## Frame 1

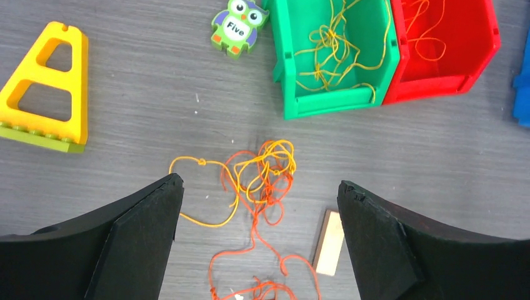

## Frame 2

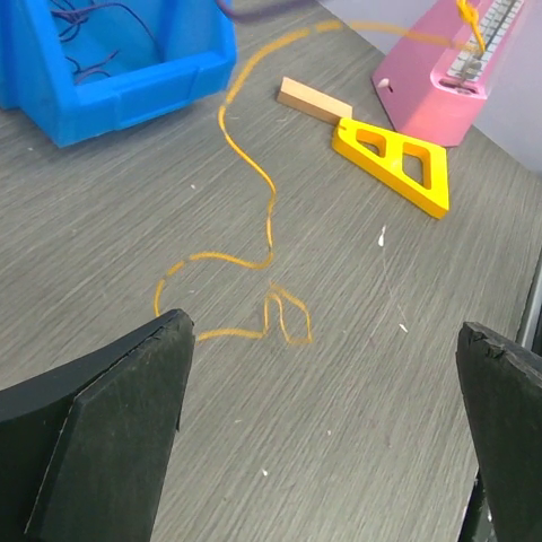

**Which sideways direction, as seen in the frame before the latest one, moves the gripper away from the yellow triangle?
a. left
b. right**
b

